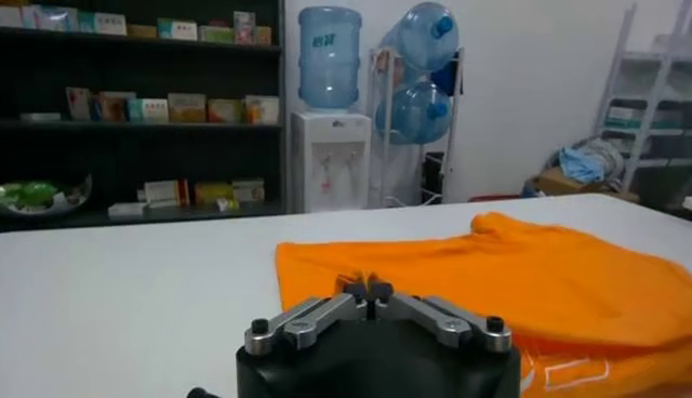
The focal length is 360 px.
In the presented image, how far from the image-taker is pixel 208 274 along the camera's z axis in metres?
0.440

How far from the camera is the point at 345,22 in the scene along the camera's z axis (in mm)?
1406

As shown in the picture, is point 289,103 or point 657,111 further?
point 657,111

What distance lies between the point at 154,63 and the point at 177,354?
5.133 ft

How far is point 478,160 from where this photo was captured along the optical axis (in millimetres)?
2212

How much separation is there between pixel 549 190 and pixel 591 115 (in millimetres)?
667

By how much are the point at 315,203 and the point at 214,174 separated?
53.7cm

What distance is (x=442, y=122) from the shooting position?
1.526 m

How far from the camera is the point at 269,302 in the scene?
39.2 cm

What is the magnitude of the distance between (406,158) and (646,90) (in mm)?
1790

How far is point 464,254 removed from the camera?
0.516 meters

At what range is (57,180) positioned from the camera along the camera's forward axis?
1527 mm

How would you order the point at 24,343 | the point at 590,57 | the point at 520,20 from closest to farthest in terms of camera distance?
the point at 24,343, the point at 520,20, the point at 590,57

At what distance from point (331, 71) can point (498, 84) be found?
45.30 inches

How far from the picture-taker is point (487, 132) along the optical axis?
216.8cm

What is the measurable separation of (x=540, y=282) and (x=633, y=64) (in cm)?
265.6

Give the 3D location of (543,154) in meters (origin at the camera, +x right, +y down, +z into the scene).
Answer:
(1.291, -0.321, 2.349)

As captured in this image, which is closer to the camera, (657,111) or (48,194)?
(48,194)

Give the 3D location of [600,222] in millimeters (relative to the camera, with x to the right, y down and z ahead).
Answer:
(475, 37, 665)

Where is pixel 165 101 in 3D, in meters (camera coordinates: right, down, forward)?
(-0.774, -0.427, 1.490)

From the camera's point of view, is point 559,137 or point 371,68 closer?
point 371,68

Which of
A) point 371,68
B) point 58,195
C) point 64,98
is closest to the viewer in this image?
point 58,195

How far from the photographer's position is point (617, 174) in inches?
87.16
